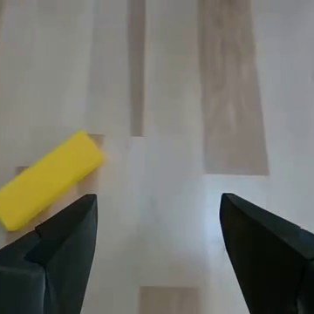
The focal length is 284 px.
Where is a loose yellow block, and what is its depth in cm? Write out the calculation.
Location: (47, 180)
Endpoints: (34, 164), (59, 196)
Apparent span = √((59 − 34)² + (196 − 164)²) = 41 px
Physical span ≈ 2.6 cm
Depth = focal length × physical span ÷ apparent span = 284 × 2.6 ÷ 41 = 18.0 cm
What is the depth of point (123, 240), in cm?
18.3
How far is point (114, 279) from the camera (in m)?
0.176
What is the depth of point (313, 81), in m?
0.221
